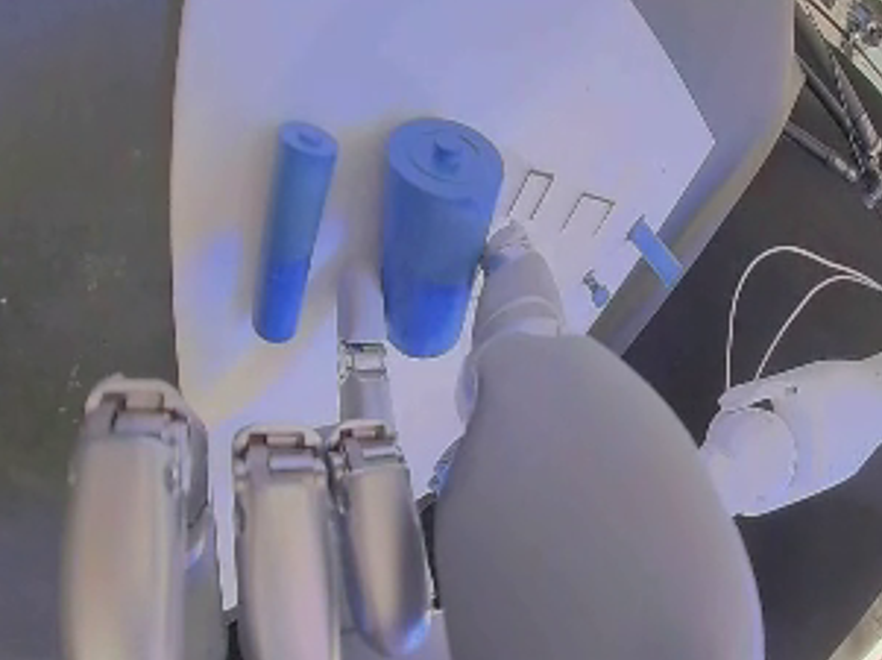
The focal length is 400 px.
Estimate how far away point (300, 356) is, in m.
0.145
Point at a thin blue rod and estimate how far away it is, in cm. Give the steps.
Pixel: (294, 227)
Endpoints: (278, 342), (310, 128)
Apparent span = √((310 - 278)² + (342 - 128)²) = 216 px
Actual span ≈ 5.0 cm
Depth = focal length · actual span / apparent span = 400 · 5.0 / 216 = 9.3 cm
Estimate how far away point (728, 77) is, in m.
0.221
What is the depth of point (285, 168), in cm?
8.1
